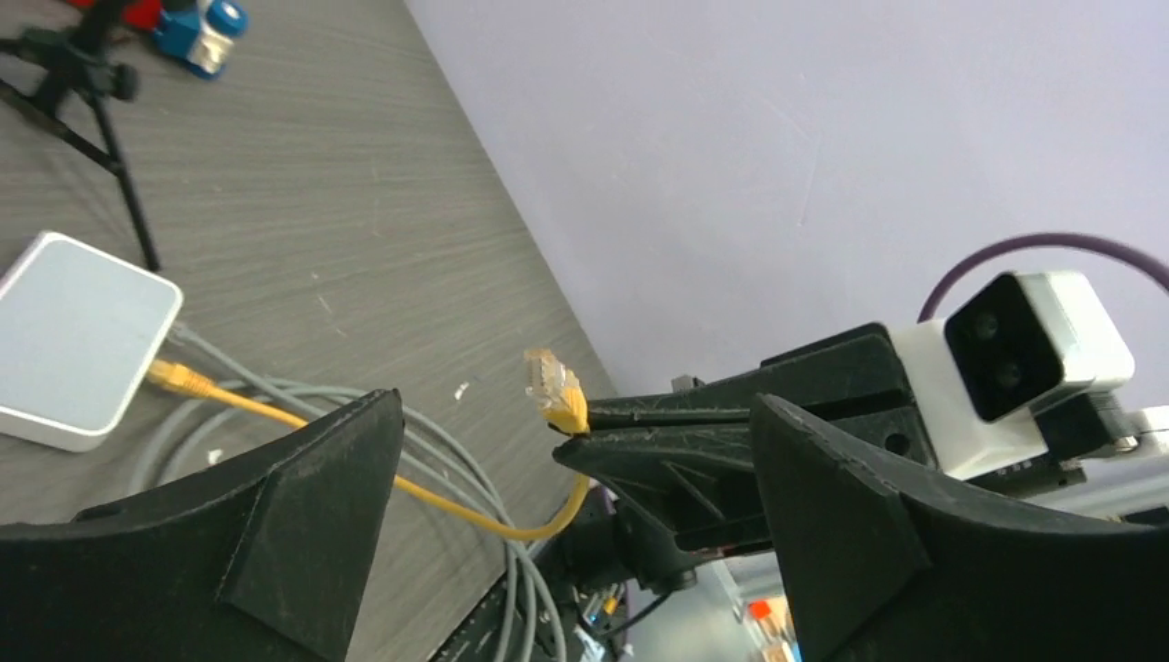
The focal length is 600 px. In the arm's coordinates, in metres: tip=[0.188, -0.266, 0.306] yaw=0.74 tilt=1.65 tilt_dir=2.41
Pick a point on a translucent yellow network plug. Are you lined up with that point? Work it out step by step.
Translucent yellow network plug: at (553, 385)
Spot straight below the gripper: below the image
Gap right in the image ≈ 0.001 m
Gap up in the image ≈ 0.013 m
Image right, in the arm's axes = (cos(yaw), sin(yaw)) = (cos(0.74), sin(0.74)) = (0.738, 0.674)
Image up, in the arm's axes = (-sin(yaw), cos(yaw)) = (-0.674, 0.738)
Move = gap right × image right + gap up × image up = 0.001 × (0.738, 0.674) + 0.013 × (-0.674, 0.738) = (-0.008, 0.010) m
Target = tip + move = (0.188, -0.266) + (-0.008, 0.010) = (0.180, -0.256) m
Length of the move = √((-0.008)² + 0.010²) = 0.013 m
Lined up (within 0.02 m)? 0.013 < 0.02, so yes
